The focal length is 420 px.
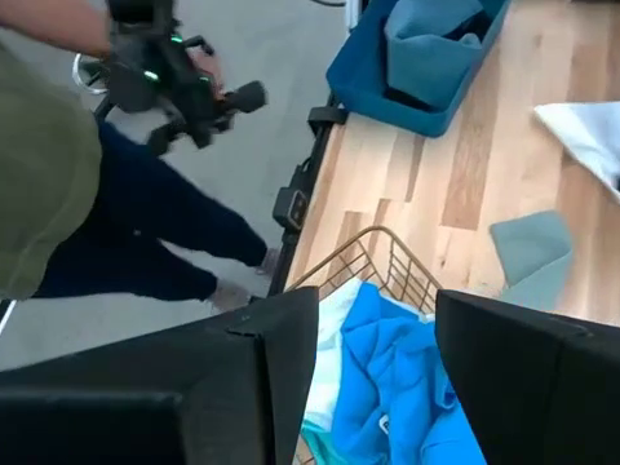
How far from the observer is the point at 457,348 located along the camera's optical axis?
0.095 meters

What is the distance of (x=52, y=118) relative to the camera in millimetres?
683

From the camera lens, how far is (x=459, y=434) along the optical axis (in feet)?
1.134

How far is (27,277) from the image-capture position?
2.433 ft

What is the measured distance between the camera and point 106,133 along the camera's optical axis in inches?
32.20

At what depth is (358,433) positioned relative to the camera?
387mm

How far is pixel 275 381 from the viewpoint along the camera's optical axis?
70mm

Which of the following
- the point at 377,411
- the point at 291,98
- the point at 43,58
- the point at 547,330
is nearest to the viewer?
the point at 547,330

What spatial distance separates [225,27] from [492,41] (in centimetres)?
172.2

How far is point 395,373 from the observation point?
384 millimetres

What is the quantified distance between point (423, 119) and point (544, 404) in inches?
20.95

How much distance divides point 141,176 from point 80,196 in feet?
0.497

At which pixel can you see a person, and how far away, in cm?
(0, 155), 62.1 cm

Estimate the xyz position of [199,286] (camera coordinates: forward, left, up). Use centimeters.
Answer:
(130.2, 33.4, -16.4)

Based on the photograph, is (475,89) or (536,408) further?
(475,89)

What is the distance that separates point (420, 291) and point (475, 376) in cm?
44.5

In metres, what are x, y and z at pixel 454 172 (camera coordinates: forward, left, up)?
(0.558, -0.196, 0.082)

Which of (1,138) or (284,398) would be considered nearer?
(284,398)
